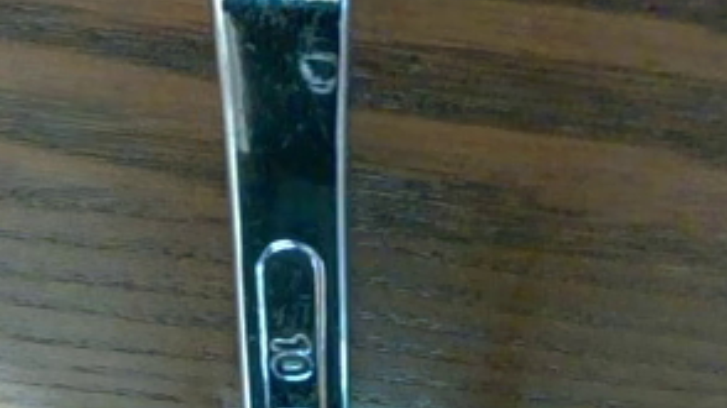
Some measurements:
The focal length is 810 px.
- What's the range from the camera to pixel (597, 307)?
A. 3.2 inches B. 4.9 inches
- A
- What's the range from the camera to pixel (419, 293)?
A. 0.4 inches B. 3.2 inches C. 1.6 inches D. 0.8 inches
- B
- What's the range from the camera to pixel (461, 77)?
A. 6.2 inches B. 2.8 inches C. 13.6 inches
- B
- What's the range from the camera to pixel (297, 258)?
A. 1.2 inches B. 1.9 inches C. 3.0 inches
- C
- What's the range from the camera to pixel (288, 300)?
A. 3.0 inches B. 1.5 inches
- A
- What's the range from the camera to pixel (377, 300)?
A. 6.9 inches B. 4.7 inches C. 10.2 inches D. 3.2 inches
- D
